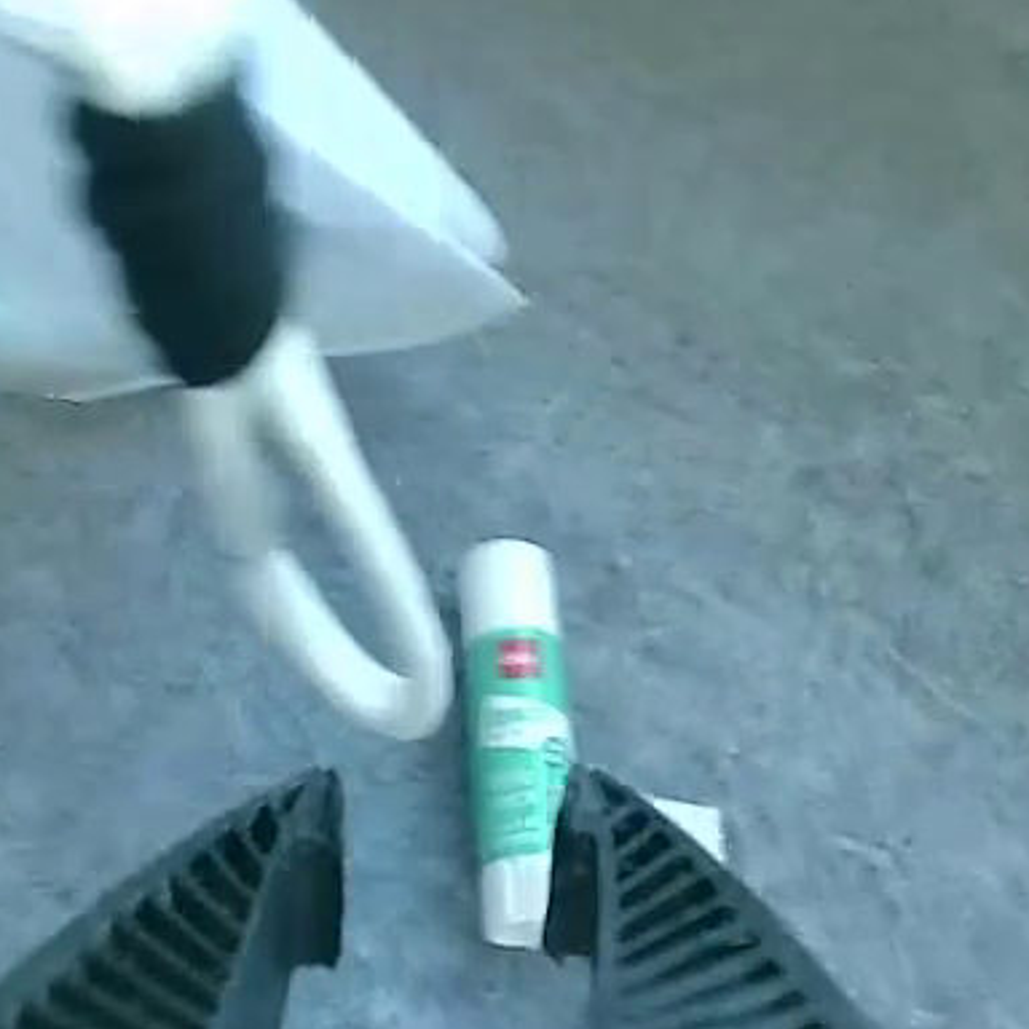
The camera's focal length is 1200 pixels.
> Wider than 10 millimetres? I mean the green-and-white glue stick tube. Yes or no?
Yes
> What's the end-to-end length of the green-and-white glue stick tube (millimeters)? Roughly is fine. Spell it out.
Eighty-four millimetres
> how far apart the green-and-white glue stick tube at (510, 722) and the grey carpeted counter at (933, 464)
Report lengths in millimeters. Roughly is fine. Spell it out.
One hundred twenty-four millimetres
